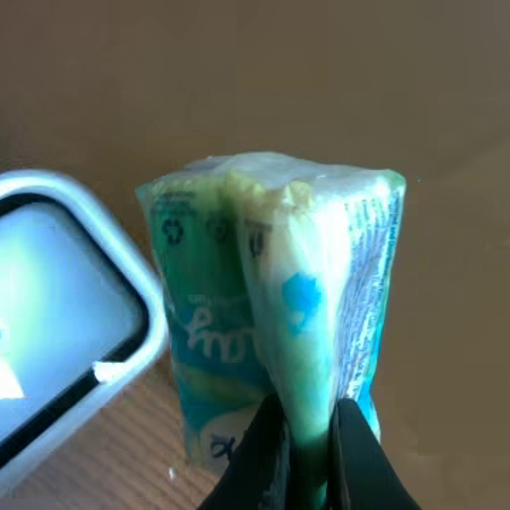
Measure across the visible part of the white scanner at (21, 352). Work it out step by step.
True size ≈ 10.4 cm
Edges: (21, 172), (21, 479)
Apparent size = 479 - 172 = 307 px
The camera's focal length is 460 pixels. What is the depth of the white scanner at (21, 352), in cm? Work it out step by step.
Depth = focal length * true size / apparent size = 460 * 10.4 / 307 = 15.6 cm
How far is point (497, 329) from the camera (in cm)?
20.9
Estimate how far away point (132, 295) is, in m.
0.178
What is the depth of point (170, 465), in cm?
25.4
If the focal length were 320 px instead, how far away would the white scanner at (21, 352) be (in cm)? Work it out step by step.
Depth = focal length * true size / apparent size = 320 * 10.4 / 307 = 10.8 cm
